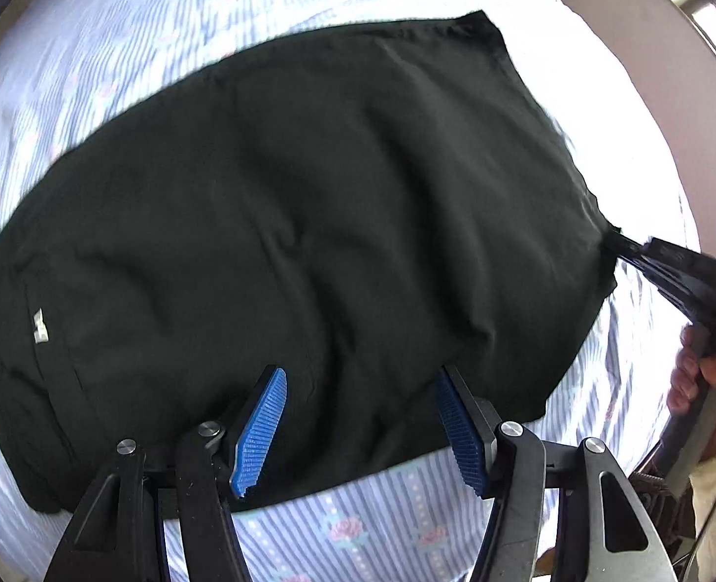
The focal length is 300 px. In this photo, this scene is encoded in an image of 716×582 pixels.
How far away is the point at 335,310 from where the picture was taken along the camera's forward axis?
0.167 meters

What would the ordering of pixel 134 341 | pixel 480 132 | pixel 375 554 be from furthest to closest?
pixel 480 132 → pixel 375 554 → pixel 134 341

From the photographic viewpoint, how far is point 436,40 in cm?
21.2

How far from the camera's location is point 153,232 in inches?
5.64

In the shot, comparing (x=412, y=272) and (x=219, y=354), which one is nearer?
(x=219, y=354)

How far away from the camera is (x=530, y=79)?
25.6 centimetres

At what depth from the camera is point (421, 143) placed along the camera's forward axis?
0.190 meters

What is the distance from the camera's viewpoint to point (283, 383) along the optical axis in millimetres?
120

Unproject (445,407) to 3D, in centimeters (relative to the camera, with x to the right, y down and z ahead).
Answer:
(3.3, 4.4, 10.5)

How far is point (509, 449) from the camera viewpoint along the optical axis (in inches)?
2.60

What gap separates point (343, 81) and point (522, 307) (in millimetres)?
205

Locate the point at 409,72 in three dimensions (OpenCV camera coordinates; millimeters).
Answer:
(40, -174, 194)

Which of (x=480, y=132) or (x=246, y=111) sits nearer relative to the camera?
(x=246, y=111)

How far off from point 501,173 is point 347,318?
0.530 feet

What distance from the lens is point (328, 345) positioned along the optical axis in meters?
0.163

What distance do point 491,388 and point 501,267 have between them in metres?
0.080

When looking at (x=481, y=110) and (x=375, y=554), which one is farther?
(x=481, y=110)

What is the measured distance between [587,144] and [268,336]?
0.399 m

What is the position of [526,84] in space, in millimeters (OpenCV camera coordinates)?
(194, -241, 251)

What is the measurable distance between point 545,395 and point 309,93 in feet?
0.909

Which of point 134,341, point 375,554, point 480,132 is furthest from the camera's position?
point 480,132

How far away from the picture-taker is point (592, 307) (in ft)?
0.666

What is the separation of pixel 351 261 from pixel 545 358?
0.153 metres
